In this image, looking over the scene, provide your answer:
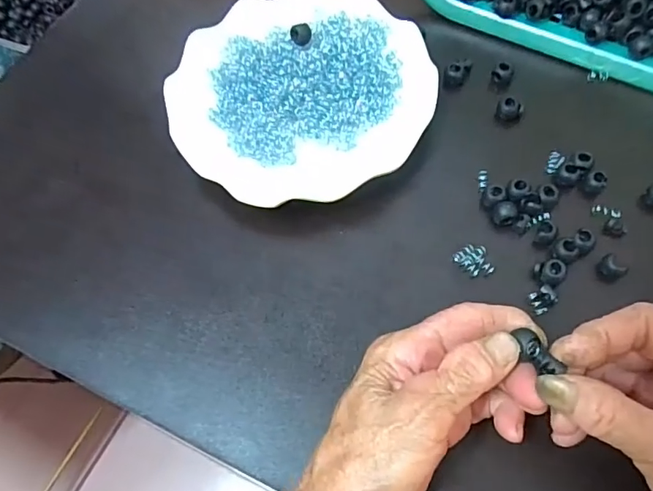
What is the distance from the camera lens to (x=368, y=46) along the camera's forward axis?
0.363m

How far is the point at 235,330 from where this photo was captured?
0.298 meters

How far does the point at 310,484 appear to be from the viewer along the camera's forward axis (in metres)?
0.209

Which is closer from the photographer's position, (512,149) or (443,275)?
(443,275)

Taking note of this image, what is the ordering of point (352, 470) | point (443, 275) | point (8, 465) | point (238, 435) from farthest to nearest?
1. point (8, 465)
2. point (443, 275)
3. point (238, 435)
4. point (352, 470)

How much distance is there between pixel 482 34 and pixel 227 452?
350mm

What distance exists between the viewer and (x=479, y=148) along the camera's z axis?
34.7cm

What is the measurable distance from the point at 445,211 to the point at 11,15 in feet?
2.243

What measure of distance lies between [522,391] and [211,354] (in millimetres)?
177

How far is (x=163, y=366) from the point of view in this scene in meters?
0.291

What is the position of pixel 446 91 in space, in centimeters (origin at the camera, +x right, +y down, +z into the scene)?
(9.2, -11.7, 36.9)

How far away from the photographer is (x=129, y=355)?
0.296 m

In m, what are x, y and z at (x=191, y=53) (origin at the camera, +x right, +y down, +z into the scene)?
(-0.098, -0.140, 0.368)

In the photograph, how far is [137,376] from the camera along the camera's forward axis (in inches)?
11.41

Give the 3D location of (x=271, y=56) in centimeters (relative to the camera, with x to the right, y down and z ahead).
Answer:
(-4.0, -13.8, 36.5)

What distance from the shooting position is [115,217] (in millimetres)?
354

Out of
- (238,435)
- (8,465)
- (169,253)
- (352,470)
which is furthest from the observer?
(8,465)

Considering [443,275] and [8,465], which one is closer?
[443,275]

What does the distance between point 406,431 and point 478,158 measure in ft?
0.713

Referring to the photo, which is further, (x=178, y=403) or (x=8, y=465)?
(x=8, y=465)

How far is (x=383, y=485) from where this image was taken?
0.626ft

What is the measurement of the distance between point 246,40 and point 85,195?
0.543ft

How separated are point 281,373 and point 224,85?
21.2cm
